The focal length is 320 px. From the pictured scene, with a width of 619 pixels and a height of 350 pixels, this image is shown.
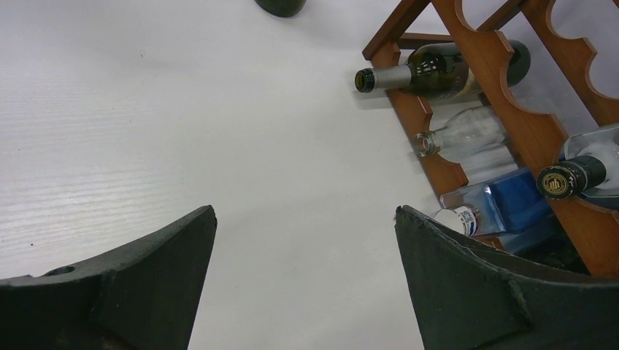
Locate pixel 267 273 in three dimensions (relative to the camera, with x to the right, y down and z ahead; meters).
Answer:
(-0.035, 0.085, 0.274)

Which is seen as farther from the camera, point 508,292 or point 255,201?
point 255,201

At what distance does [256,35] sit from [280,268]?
0.897 feet

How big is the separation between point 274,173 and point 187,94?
0.380 ft

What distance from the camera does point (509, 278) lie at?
0.066 m

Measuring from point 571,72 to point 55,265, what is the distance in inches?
23.70

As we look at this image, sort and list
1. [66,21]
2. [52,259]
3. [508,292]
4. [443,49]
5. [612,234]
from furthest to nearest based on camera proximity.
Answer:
[443,49] > [66,21] > [612,234] > [52,259] > [508,292]

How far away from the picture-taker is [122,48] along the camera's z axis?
11.86 inches

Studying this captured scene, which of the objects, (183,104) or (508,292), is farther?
(183,104)

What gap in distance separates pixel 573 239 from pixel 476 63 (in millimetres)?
190

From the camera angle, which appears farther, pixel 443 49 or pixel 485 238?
pixel 443 49

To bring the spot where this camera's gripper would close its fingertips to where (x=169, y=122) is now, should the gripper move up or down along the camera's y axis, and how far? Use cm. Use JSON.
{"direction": "up", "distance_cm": 6.6}

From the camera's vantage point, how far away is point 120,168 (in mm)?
259

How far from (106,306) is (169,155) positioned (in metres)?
0.230

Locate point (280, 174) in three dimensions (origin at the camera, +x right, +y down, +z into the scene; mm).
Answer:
(-27, -2, 318)

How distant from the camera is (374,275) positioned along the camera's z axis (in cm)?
31.6

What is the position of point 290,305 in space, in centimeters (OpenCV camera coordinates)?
(-1.5, 11.2, 27.1)

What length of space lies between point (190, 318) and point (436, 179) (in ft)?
1.134

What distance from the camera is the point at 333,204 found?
0.330 metres

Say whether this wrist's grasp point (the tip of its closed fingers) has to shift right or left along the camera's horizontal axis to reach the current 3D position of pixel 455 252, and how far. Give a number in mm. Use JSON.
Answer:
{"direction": "right", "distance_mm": 44}

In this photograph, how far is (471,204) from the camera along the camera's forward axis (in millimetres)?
312

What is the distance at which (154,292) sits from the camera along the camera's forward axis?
3.53 inches

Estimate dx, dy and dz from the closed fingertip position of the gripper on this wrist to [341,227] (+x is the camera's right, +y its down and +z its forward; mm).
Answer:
(37, 35, 174)

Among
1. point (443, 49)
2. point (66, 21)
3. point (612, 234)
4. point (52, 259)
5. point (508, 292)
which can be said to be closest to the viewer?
point (508, 292)

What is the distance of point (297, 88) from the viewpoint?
37.3cm

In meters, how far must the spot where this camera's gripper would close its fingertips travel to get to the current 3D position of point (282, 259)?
0.149

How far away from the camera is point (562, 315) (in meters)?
0.053
